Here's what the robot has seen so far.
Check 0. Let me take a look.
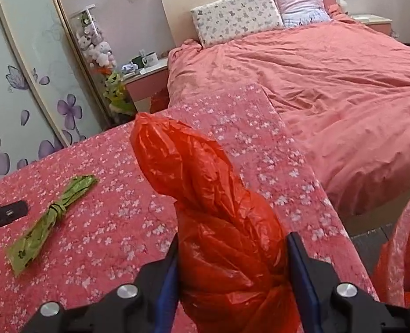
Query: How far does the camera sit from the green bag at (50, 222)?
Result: 32.4 cm.
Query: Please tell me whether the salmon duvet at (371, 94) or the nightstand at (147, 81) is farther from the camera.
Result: The nightstand.
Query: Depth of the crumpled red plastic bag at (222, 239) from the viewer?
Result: 10.0 cm.
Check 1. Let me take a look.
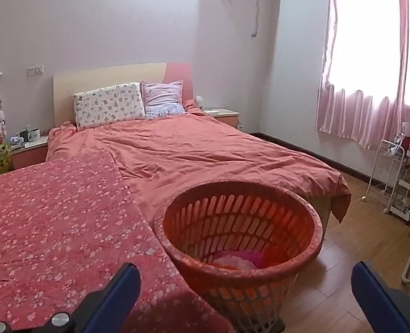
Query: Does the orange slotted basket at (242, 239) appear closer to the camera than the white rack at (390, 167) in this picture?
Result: Yes.
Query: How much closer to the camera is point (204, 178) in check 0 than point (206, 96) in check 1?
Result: 291.2 cm.
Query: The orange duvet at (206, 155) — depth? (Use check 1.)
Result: 142.7 cm.
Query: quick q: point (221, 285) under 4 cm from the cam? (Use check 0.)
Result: No.
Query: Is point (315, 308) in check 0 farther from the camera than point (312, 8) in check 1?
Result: No.
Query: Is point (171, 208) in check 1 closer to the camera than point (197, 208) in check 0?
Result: No.
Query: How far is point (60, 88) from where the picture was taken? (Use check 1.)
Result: 211.9 cm.
